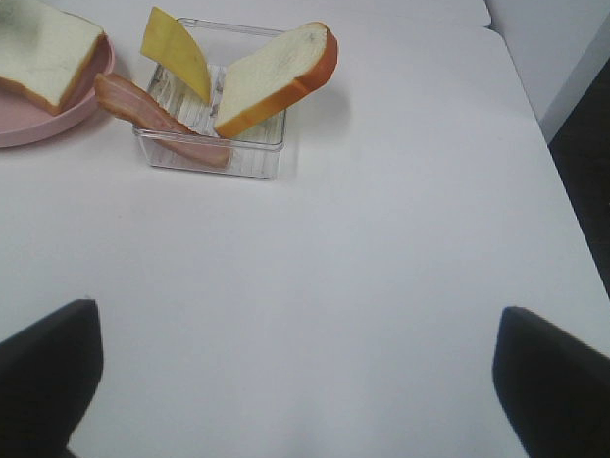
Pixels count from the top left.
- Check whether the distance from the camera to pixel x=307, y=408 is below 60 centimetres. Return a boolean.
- true
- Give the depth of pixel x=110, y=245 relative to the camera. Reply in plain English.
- Pixel x=110, y=245 is at a depth of 40.0 centimetres.
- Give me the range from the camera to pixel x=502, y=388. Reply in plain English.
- The depth of pixel x=502, y=388 is 12.0 centimetres.
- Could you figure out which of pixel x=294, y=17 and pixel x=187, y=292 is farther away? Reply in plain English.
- As for pixel x=294, y=17 and pixel x=187, y=292, the farther away is pixel x=294, y=17.
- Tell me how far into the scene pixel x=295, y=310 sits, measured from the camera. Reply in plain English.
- From the viewpoint of this photo, pixel x=295, y=310 is 37.9 centimetres away.
